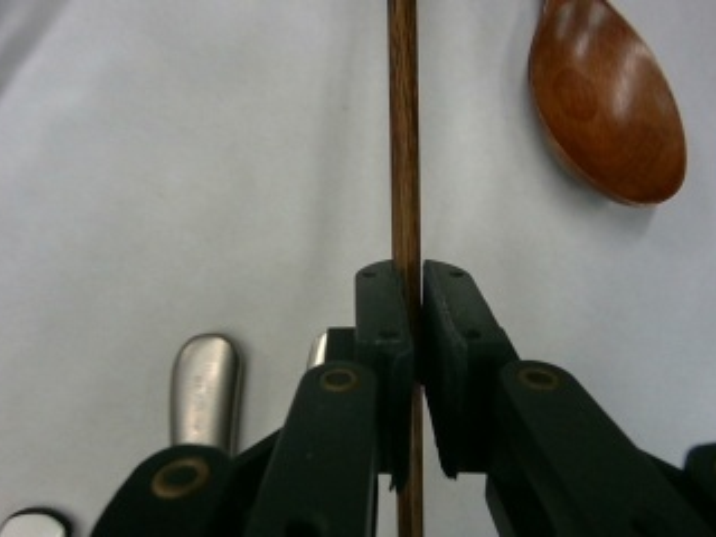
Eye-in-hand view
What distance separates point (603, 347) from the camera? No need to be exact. 14 centimeters
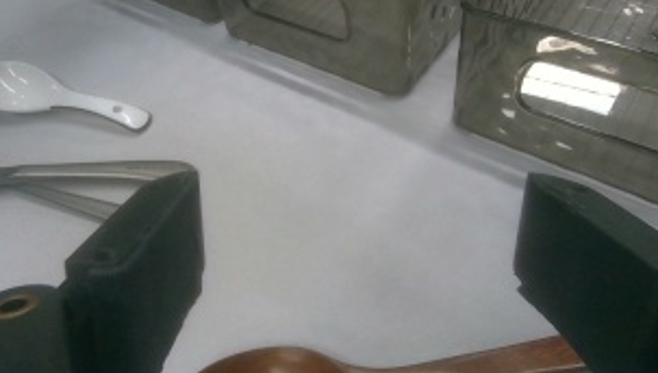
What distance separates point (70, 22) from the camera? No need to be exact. 38 centimeters
